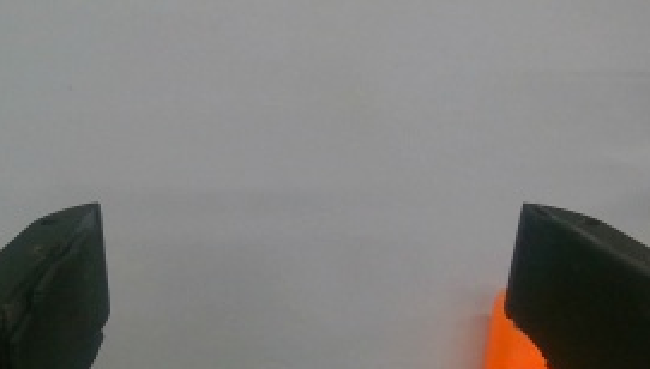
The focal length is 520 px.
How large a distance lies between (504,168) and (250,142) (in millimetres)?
106

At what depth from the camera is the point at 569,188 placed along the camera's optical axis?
0.747 ft

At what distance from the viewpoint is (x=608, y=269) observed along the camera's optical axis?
0.08 m

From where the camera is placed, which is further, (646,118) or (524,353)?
(646,118)

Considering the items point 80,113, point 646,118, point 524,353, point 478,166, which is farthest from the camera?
point 646,118

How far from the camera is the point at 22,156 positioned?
0.18m

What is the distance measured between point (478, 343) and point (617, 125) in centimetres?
14.9

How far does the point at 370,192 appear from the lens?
20.5 centimetres

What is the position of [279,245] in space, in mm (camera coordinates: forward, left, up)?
(181, 16, -21)

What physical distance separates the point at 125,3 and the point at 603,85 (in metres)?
0.24

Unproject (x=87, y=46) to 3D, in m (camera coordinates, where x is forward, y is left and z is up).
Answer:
(0.236, 0.111, 0.065)

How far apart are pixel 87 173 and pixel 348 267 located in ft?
0.34

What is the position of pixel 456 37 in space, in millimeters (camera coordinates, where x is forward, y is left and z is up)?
(293, -68, 77)

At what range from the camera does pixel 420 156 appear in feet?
0.74

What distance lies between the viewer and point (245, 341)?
0.15m

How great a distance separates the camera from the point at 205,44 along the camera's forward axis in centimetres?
25.2

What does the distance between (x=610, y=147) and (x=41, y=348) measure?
0.25 m

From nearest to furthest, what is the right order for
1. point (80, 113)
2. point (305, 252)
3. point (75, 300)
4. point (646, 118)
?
point (75, 300) < point (305, 252) < point (80, 113) < point (646, 118)

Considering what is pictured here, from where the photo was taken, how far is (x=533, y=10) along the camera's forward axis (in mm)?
326

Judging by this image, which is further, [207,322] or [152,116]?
[152,116]

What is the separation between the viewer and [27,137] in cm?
19.2

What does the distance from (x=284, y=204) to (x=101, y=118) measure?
0.278ft

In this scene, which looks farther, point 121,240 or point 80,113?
point 80,113
